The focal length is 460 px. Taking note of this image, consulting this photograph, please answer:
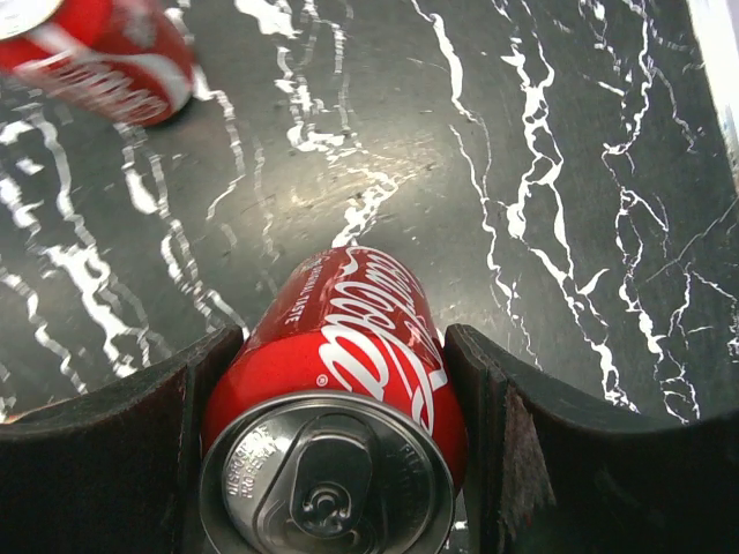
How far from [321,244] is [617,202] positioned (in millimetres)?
186

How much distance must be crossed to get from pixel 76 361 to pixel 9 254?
0.074 m

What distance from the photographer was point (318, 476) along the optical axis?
8.6 centimetres

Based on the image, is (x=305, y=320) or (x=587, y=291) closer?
(x=305, y=320)

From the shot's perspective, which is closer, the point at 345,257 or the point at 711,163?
the point at 345,257

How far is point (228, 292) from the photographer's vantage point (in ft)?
0.903

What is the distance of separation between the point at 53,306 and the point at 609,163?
349 mm

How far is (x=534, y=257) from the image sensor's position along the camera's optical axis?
283 millimetres

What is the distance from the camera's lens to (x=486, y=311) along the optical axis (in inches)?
11.26

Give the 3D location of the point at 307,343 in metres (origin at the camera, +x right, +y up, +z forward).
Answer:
(-0.013, -0.013, 0.097)

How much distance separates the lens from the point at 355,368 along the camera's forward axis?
0.093 metres

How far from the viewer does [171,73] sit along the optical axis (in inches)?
8.68

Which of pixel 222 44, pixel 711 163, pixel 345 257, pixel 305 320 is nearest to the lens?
pixel 305 320

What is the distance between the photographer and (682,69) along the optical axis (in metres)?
0.273

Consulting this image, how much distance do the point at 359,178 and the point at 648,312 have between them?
20.5 cm

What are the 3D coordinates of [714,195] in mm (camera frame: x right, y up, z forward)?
(218, 54, 284)

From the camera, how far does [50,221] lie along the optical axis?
26.4 centimetres
